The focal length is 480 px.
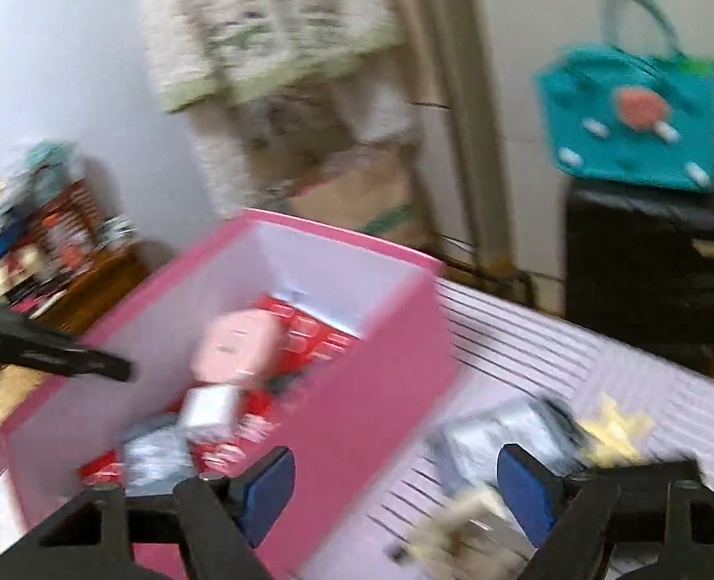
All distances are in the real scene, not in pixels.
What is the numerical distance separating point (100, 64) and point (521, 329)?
1.505 m

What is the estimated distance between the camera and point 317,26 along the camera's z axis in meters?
0.997

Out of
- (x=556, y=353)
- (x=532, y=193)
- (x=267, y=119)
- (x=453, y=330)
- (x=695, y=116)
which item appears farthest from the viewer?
(x=267, y=119)

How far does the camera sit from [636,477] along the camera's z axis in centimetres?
23.1

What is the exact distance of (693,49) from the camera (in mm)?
637

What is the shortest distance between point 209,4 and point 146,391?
2.768 feet

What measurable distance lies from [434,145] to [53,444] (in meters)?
1.232

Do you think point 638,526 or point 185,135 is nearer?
point 638,526

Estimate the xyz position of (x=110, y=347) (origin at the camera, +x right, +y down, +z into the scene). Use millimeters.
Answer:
(-202, 42, 356)

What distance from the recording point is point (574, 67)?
0.671 metres

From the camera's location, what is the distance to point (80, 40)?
117.2cm

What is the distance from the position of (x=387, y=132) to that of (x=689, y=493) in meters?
1.304

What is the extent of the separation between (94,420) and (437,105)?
3.813 feet

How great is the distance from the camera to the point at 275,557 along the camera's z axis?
24.8cm

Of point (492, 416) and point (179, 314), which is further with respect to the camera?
point (179, 314)

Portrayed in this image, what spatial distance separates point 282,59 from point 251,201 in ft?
1.144

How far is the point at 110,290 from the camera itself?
1159 millimetres

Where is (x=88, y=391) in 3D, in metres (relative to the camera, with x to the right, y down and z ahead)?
(-0.223, 0.076, 0.346)

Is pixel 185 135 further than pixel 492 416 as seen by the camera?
Yes

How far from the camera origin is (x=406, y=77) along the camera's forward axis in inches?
48.83

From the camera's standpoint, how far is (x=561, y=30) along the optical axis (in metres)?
0.790

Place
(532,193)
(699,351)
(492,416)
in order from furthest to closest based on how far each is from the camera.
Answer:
(532,193), (699,351), (492,416)

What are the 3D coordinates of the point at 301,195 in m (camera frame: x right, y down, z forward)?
(-0.142, -0.241, 1.204)
